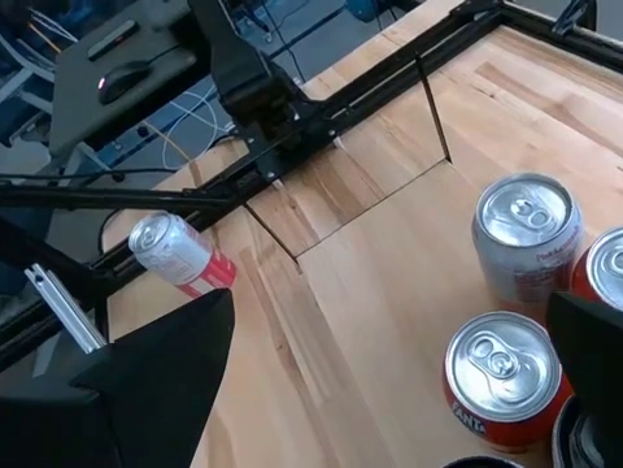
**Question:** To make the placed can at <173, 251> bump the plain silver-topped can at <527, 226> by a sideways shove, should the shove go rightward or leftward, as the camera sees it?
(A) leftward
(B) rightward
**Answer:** B

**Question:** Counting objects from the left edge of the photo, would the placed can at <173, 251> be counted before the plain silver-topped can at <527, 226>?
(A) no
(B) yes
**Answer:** B

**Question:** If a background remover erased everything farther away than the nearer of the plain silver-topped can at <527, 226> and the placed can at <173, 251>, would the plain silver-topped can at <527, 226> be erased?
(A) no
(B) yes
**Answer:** A

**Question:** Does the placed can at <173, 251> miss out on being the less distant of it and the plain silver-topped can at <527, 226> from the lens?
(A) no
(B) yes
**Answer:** B

